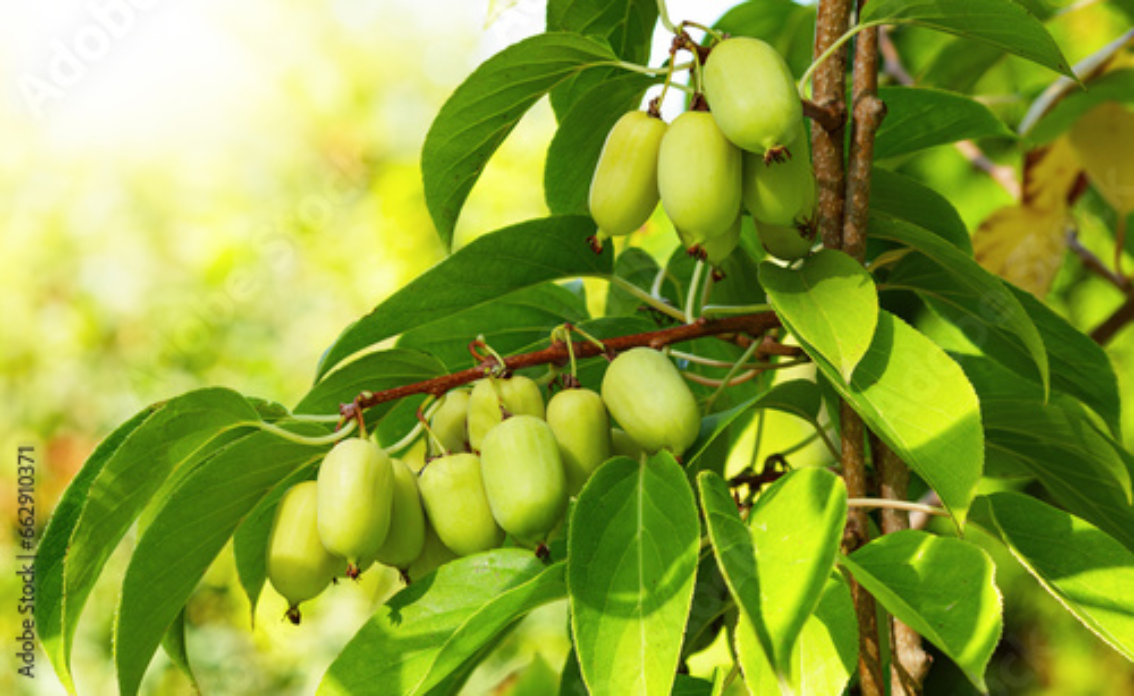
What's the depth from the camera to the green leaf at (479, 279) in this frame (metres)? 0.344 m
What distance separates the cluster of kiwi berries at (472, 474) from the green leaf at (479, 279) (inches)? 1.7 in
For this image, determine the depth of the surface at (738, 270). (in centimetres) 39.5 cm
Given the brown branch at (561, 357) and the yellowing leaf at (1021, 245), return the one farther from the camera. The yellowing leaf
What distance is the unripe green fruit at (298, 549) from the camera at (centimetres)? 32.0 cm
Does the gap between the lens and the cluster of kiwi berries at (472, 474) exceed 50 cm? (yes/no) No
